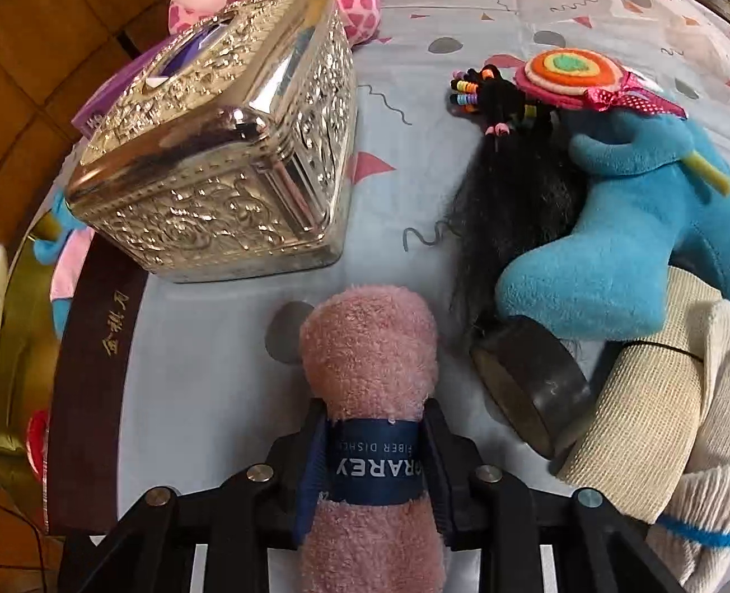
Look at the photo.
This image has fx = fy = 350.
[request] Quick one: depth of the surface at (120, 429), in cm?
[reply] approx. 16.7 centimeters
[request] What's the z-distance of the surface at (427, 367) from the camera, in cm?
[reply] approx. 10.4 centimeters
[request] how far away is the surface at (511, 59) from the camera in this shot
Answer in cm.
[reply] approx. 21.4 centimeters
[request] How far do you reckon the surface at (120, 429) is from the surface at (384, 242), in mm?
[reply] approx. 200 millimeters
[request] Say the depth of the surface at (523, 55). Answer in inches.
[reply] approx. 8.3 inches
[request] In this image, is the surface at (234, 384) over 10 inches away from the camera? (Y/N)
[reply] N
